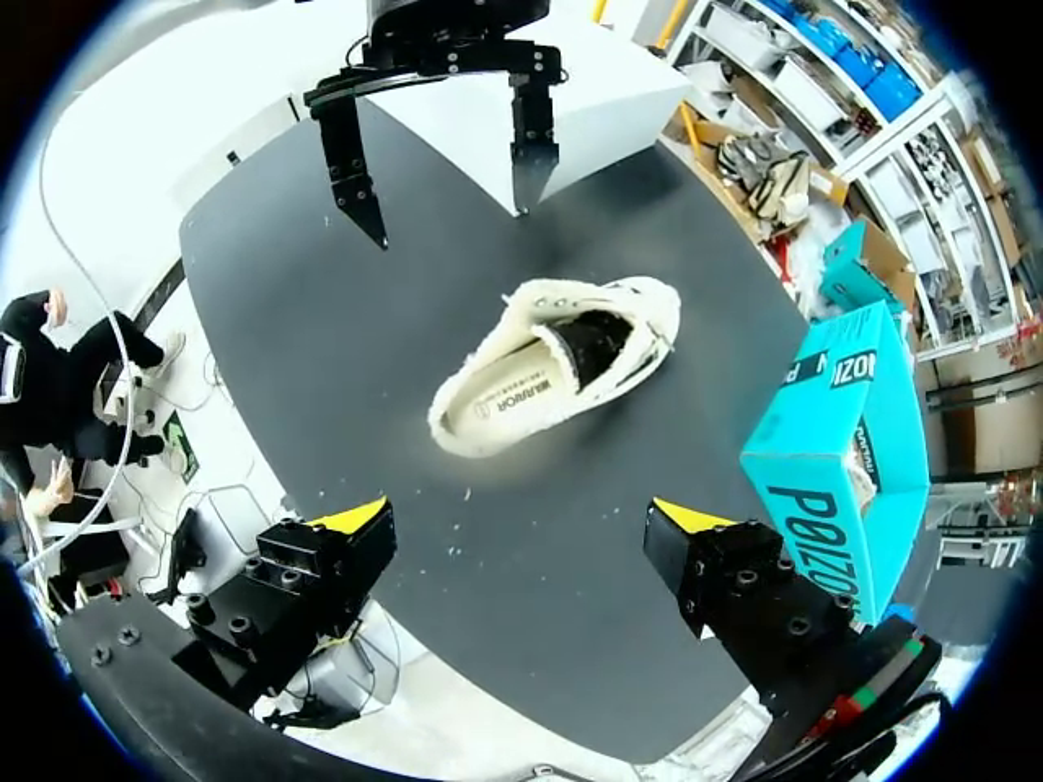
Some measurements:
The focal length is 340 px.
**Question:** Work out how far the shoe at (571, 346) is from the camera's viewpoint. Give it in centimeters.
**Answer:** 25.0

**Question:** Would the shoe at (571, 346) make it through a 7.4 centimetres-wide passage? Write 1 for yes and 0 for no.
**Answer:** 0

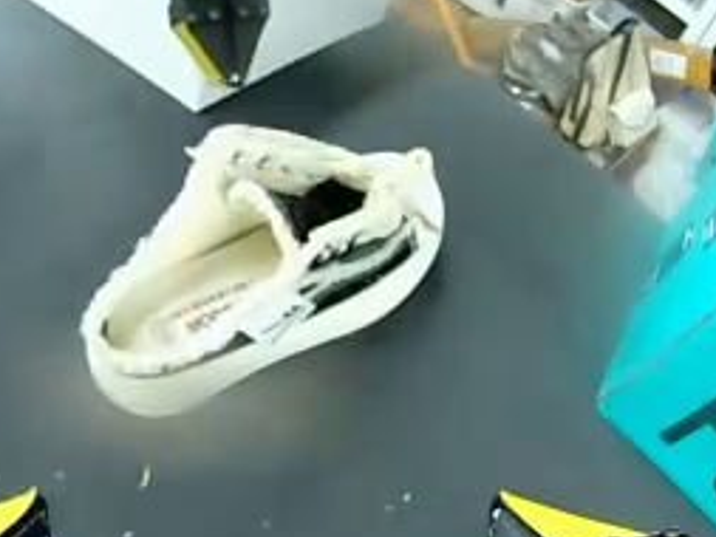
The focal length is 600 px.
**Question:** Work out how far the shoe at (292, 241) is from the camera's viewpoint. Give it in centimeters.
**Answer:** 30.2

